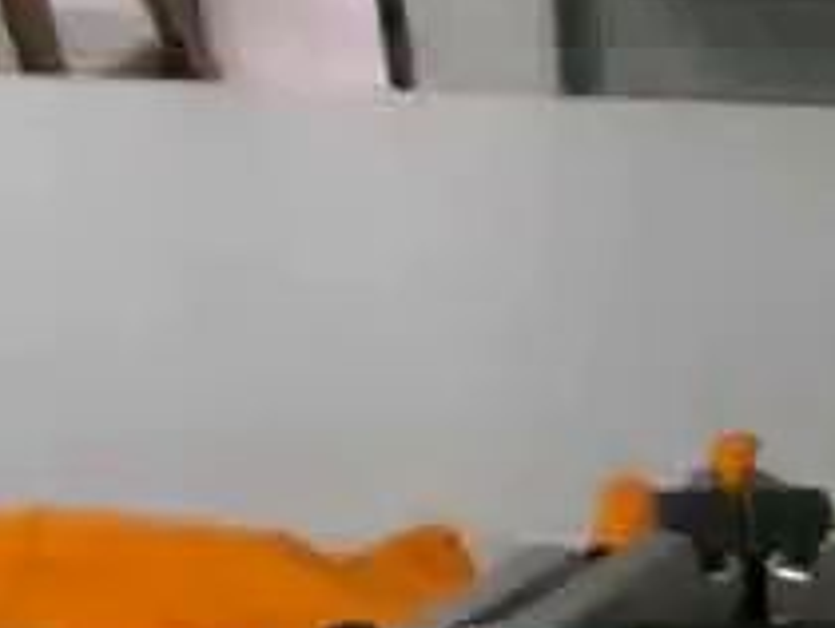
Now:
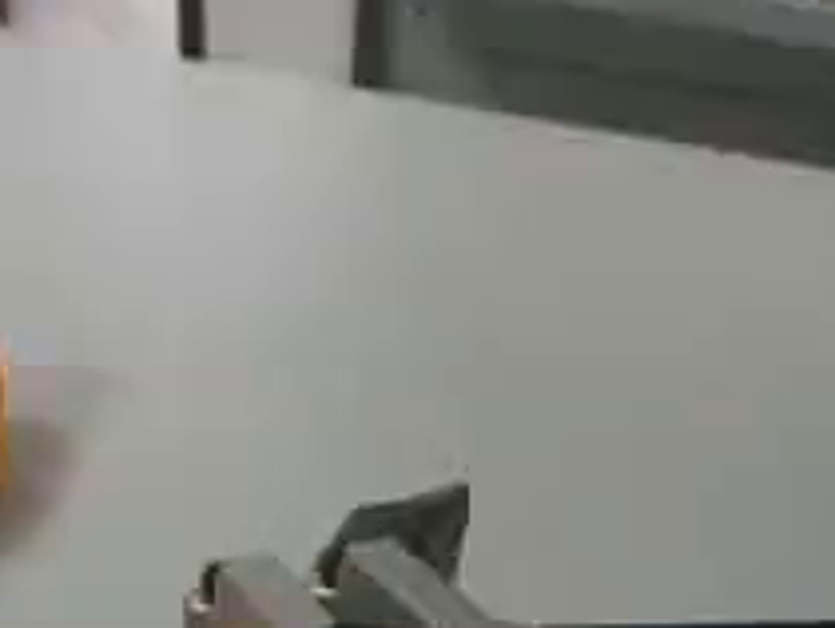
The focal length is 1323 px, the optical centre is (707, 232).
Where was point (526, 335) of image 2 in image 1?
out of view
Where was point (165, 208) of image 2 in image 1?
[420, 301]
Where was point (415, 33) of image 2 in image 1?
out of view
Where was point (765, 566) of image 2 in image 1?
out of view
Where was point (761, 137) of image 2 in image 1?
out of view
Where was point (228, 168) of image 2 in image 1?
[486, 231]
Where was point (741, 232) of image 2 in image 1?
out of view
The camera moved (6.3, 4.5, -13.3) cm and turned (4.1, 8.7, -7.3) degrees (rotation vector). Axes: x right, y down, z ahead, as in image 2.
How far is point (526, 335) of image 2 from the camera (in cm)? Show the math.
In image 1: out of view, so can't triangulate
Depth by eye ≈ 47.5 cm
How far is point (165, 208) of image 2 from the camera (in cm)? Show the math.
In image 1: (420, 301)
Lens distortion: small
With the camera's turn undone = (420, 301) rotated by (-4.1, -8.7, 7.3) degrees = (186, 350)
Parallax in y = 350 − 208 = 142 px
Pixels from centre = 350 − 232 = 118 px
Depth = (focal length × move down − pixels from centre × move ahead) / parallax = (1323 × 4.5 − 118 × (-13.3)) / 142 = (5953.5 − (-1569.4)) / 142 = 7522.9 / 142 = 53.0 cm
